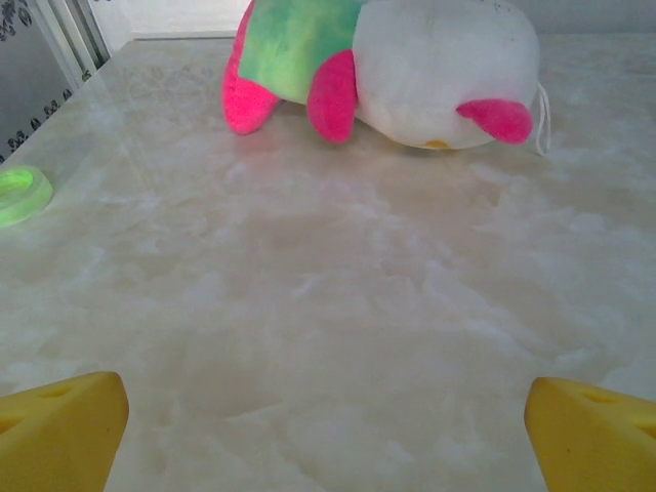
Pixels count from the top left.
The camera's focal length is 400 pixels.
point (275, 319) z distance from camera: 0.184 meters
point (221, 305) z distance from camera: 0.190 meters
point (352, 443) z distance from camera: 0.146 meters
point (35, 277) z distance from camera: 0.209 meters
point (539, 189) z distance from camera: 0.232 meters
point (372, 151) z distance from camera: 0.266 meters
